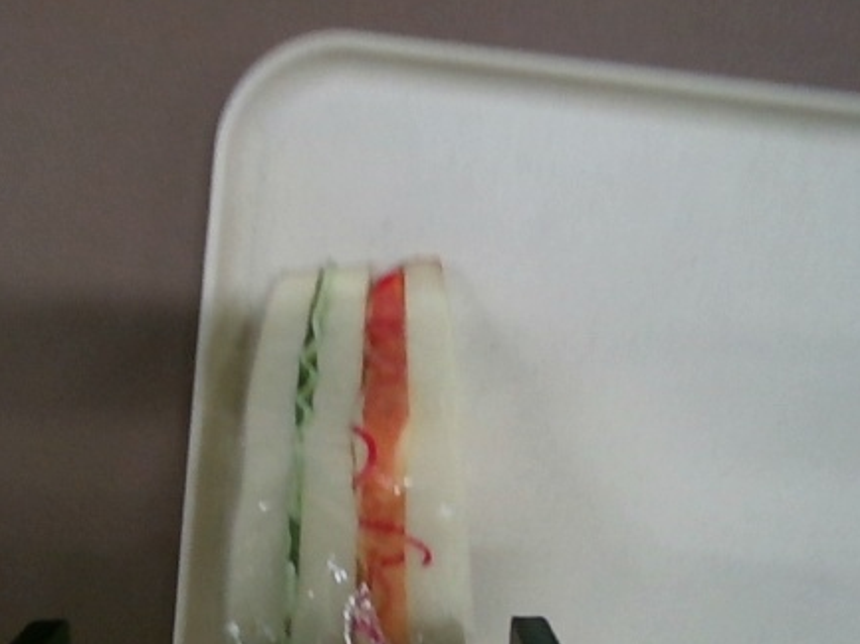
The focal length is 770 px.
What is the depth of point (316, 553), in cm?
16.2
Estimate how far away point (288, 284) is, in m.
0.222
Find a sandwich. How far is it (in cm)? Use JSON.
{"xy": [355, 532], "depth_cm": 16.5}
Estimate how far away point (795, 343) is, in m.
0.227
